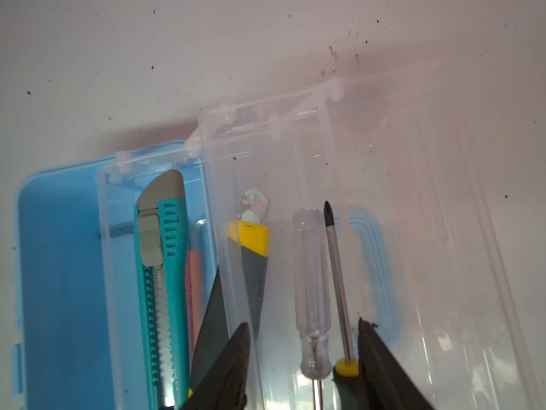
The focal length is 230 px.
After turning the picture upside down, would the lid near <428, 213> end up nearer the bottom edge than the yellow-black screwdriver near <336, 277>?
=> Yes
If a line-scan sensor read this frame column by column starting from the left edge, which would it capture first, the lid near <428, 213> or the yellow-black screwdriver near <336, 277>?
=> The yellow-black screwdriver
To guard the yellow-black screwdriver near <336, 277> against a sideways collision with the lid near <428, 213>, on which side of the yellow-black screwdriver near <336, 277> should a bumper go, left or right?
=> Right
